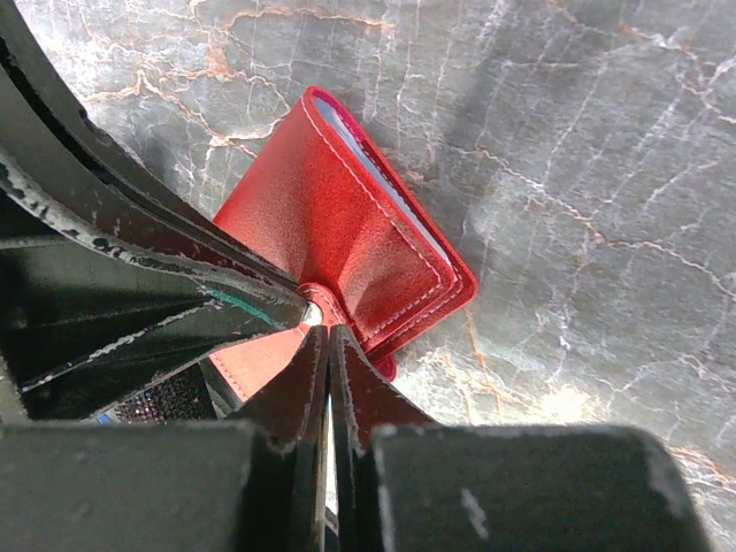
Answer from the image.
**Find the depth of the spot at pixel [413, 329]. [centimetres] Answer in a sentence.**
The camera is 15.1 centimetres from the spot at pixel [413, 329].

**Between the spot at pixel [703, 47] and the spot at pixel [375, 99], which is further from where the shot was taken? Answer in a sentence.**
The spot at pixel [375, 99] is further away.

**Which one's further back, the spot at pixel [592, 496] or the spot at pixel [374, 330]? Answer in a sentence.**
The spot at pixel [374, 330] is more distant.

**Let me know the depth of the spot at pixel [178, 89]. [centimetres] Tell me briefly.**
About 19.0 centimetres from the camera.

**Please give distance of the spot at pixel [413, 329] from the spot at pixel [374, 330]. [centimetres] Answer in a sentence.**
The distance is about 1.2 centimetres.

